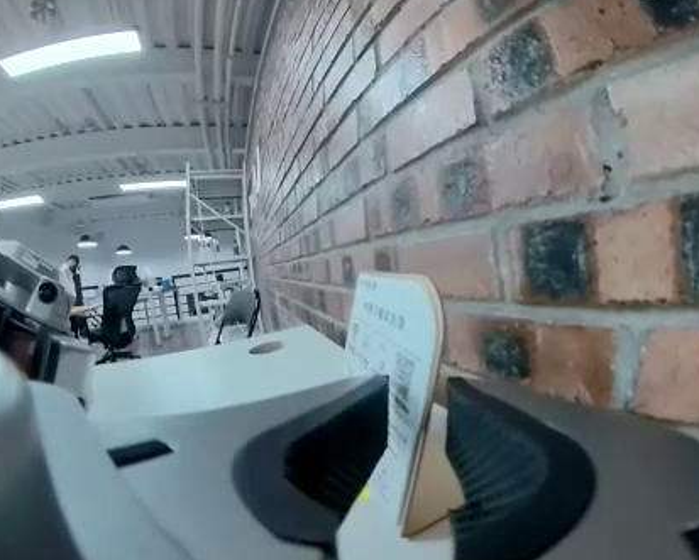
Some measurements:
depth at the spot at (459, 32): 124 mm
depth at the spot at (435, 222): 191 mm
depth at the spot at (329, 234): 437 mm
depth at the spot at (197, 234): 2647 mm
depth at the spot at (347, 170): 331 mm
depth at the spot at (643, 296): 66 mm
